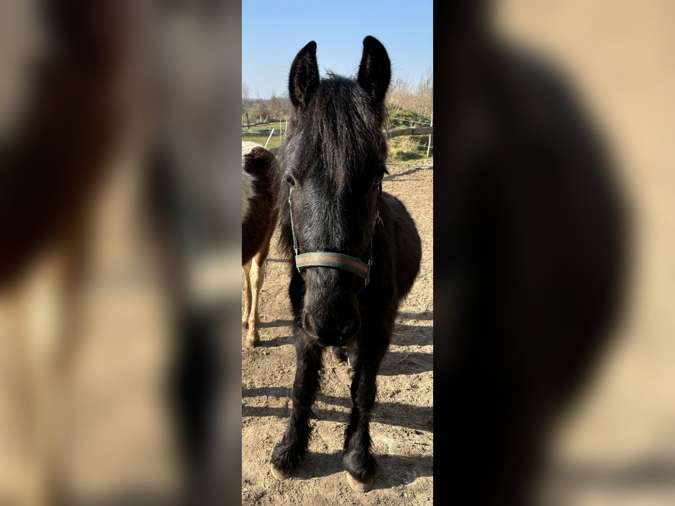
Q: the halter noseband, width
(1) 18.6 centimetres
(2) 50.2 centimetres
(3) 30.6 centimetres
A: 1
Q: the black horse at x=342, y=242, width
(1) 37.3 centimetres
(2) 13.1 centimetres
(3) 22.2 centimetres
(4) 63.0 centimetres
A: 1
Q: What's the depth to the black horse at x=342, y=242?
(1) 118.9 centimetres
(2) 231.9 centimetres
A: 1
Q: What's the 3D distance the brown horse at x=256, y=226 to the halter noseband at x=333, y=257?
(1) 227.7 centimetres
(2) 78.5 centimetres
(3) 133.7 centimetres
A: 3
